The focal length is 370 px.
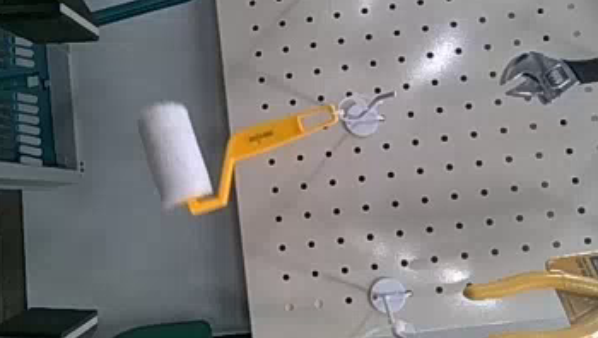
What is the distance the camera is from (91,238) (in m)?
0.400

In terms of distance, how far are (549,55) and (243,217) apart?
34.6cm

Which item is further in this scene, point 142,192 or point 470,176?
point 142,192

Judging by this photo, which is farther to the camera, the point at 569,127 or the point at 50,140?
the point at 569,127

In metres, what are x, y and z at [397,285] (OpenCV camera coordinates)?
(0.094, 0.113, 0.358)

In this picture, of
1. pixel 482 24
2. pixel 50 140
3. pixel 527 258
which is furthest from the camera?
pixel 482 24

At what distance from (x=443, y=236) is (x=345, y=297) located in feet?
0.366

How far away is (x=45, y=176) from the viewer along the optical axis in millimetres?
247

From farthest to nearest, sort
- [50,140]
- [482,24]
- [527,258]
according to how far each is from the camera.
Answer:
1. [482,24]
2. [527,258]
3. [50,140]

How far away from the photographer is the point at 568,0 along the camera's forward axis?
1.276ft

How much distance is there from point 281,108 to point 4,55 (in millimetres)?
246

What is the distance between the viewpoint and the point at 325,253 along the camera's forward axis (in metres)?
0.364

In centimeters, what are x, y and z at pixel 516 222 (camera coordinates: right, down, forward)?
(20.9, 5.2, 36.5)

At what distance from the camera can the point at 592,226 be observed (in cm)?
36.3

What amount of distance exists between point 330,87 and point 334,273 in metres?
0.188

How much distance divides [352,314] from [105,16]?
346 mm

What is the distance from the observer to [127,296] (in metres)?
0.391

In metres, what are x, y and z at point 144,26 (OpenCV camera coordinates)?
(-0.182, -0.169, 0.428)

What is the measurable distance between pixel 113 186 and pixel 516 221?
0.422m

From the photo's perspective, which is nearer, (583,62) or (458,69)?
(583,62)

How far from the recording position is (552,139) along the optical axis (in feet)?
1.223

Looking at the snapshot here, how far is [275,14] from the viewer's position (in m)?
0.395

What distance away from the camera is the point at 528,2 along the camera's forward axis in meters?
0.390
